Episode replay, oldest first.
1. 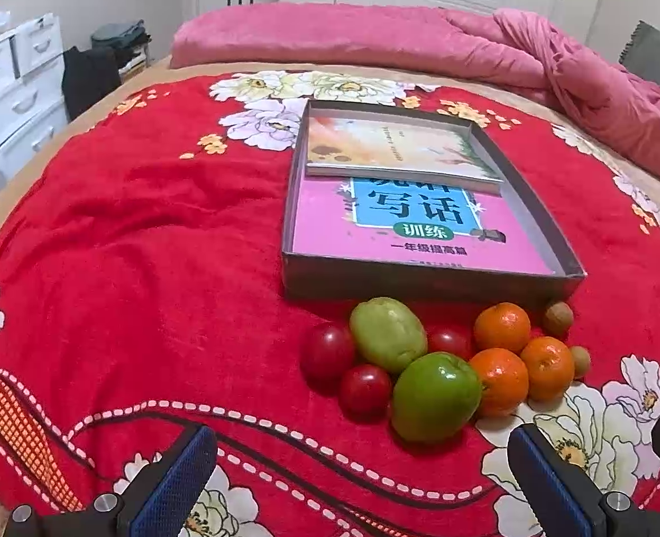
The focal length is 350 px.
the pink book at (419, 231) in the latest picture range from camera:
28.2 cm
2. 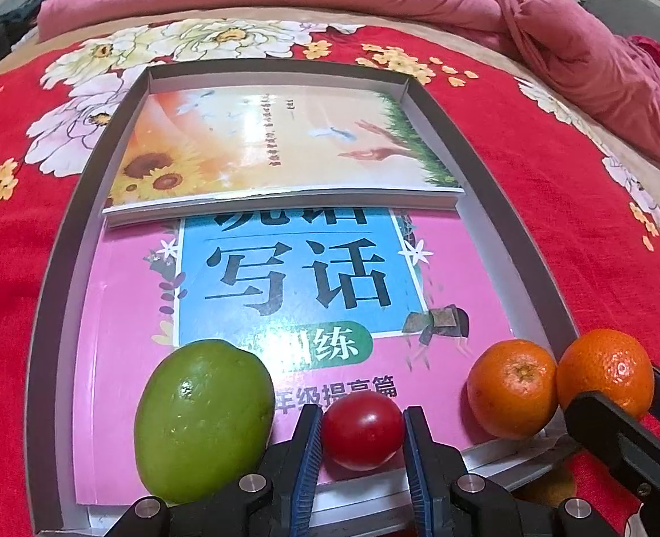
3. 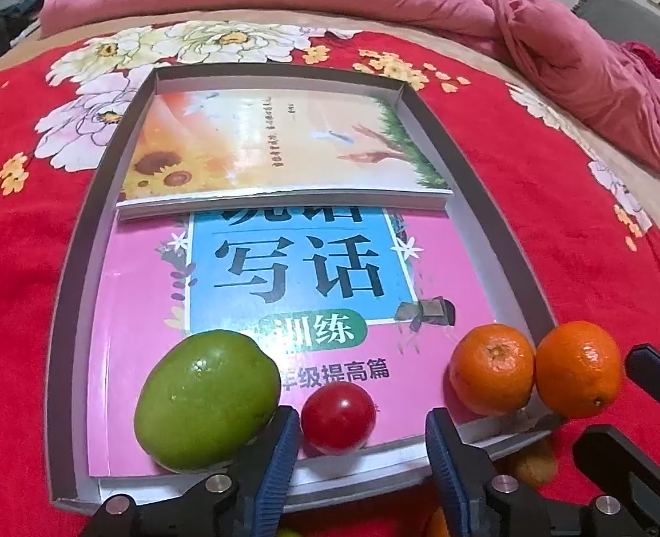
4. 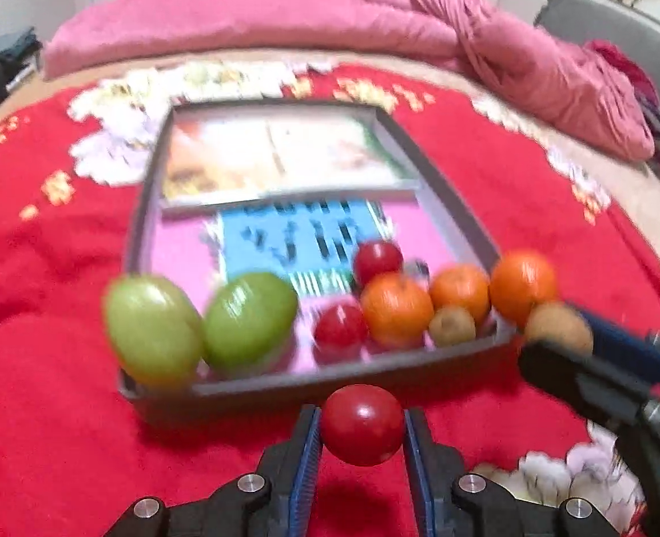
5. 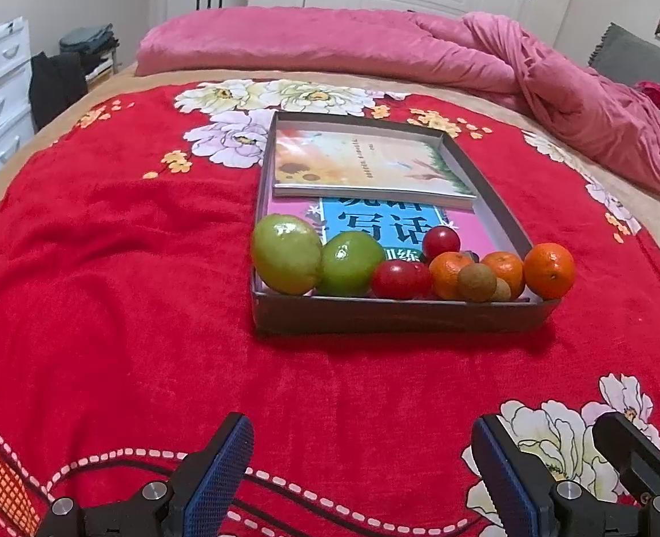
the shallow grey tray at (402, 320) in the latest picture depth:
21.9 cm
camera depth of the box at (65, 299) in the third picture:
11.6 cm
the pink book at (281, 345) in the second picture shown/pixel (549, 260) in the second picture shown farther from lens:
pixel (549, 260) in the second picture shown
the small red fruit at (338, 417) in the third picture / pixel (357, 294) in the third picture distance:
7.2 cm
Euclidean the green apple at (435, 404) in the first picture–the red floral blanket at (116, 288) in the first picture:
22.7 cm
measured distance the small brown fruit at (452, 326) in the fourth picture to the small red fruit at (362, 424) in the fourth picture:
8.8 cm
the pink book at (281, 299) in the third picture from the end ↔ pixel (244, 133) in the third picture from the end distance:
12.9 cm
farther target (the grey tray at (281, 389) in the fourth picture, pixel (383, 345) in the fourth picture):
pixel (383, 345) in the fourth picture
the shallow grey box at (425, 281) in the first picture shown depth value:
21.9 cm
